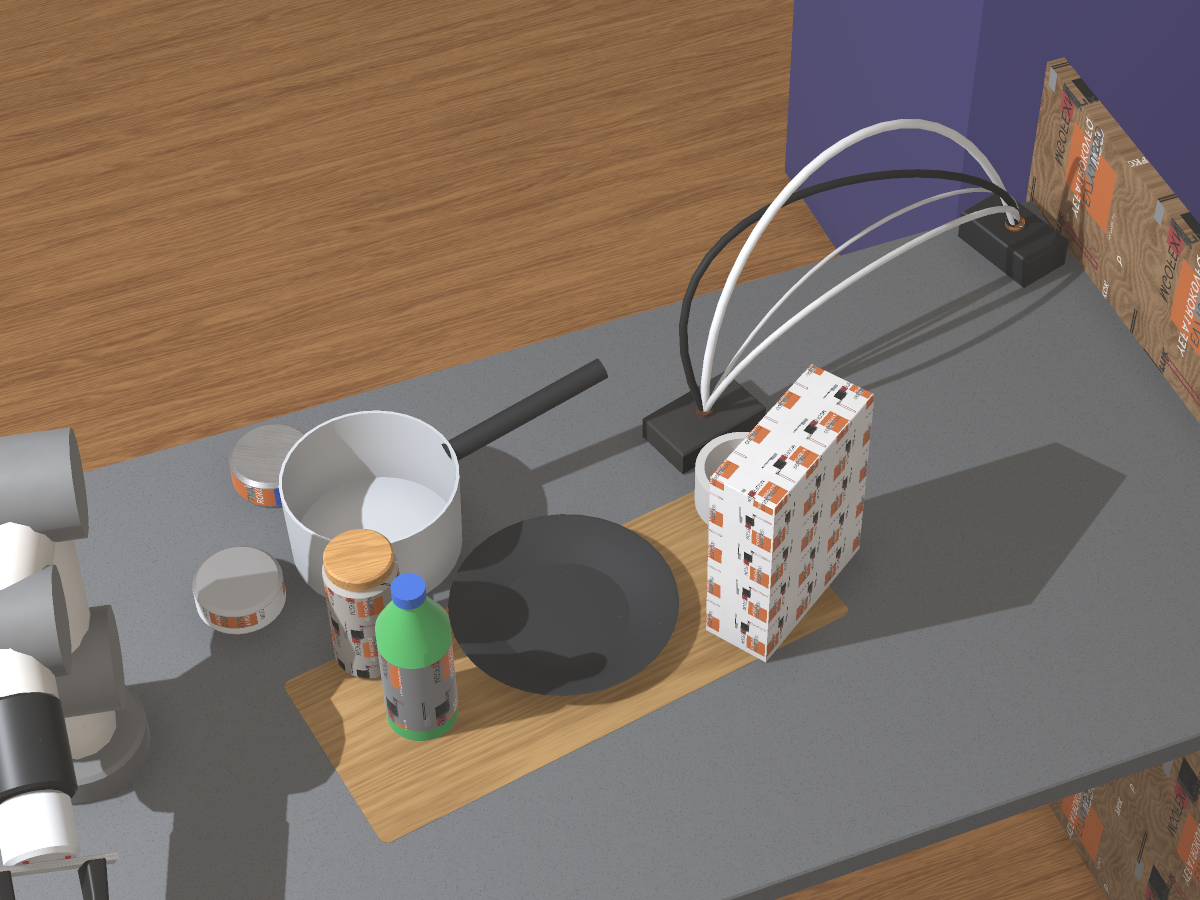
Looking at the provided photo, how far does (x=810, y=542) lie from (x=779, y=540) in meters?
0.081

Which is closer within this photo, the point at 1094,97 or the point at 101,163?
the point at 1094,97

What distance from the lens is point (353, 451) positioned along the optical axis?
7.881 ft

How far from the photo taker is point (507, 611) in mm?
2319

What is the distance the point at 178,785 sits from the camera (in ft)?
7.214

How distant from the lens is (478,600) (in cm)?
231.9

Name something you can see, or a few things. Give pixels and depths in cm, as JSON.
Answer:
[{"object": "jar", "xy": [357, 596], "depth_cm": 217.9}, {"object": "can", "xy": [239, 590], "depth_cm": 230.2}]

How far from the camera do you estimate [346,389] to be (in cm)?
366.6

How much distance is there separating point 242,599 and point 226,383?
142.2cm

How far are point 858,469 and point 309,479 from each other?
53.4 centimetres

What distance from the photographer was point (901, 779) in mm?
2192

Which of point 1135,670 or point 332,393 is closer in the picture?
point 1135,670

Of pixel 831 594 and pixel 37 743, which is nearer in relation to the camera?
pixel 37 743

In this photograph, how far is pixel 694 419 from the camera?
8.019 ft

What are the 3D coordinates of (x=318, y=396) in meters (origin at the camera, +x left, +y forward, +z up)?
(0.418, 3.657, 0.079)

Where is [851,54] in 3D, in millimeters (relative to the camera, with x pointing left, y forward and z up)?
(-363, 3556, 571)

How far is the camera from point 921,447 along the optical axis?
2.455 metres

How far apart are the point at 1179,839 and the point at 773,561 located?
88.0 centimetres
